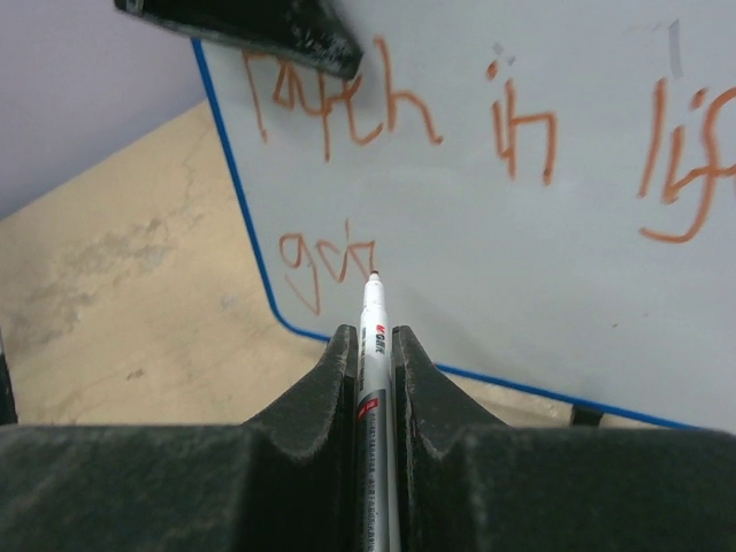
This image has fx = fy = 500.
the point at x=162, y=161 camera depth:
57.9 cm.
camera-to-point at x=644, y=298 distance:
21.7 cm.
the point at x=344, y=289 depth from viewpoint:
30.4 cm.
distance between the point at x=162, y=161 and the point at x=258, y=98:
36.8 cm.
